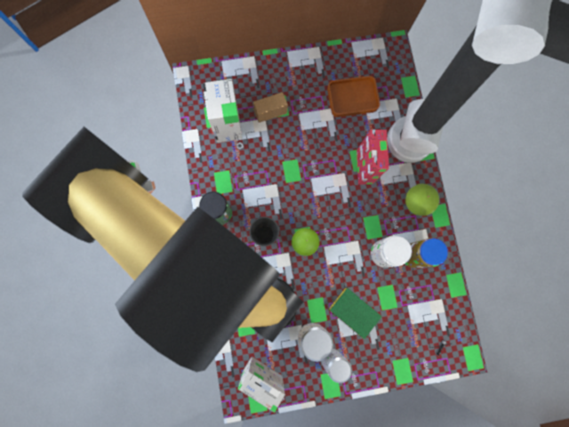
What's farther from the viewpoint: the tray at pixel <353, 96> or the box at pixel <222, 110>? the tray
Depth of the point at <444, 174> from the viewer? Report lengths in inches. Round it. 81 inches
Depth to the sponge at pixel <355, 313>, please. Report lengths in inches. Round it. 42 inches
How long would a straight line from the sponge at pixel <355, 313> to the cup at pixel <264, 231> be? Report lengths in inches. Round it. 12 inches
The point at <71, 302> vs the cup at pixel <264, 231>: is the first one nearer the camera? no
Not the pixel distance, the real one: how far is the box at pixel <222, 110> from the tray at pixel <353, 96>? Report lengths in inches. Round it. 15 inches
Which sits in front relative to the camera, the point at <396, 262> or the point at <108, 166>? the point at <108, 166>
